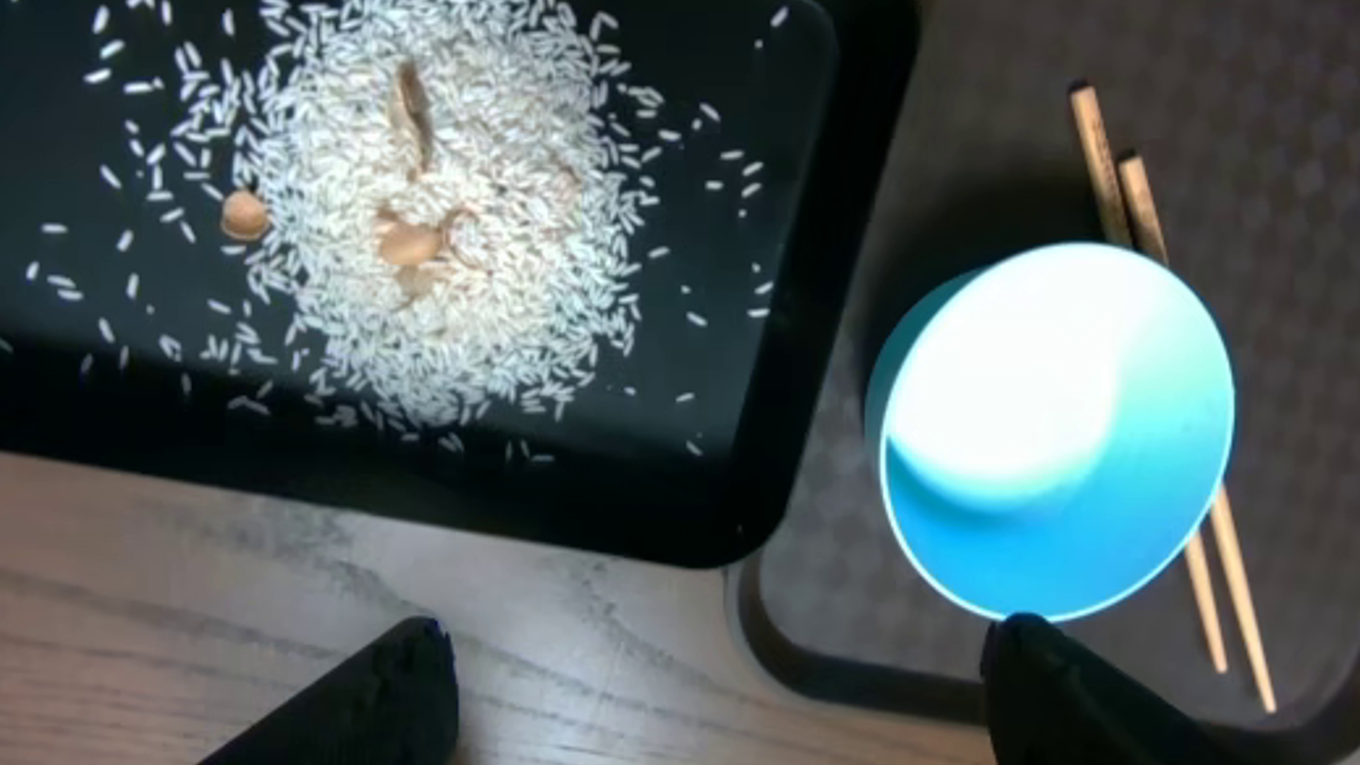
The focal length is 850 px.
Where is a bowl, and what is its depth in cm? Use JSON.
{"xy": [1049, 396], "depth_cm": 30.4}
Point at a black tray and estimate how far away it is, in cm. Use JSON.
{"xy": [630, 499], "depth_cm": 28.3}
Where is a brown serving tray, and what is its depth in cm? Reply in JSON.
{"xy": [1298, 30], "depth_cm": 30.2}
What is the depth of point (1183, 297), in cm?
26.1
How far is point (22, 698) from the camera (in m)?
0.265
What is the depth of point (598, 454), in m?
0.283
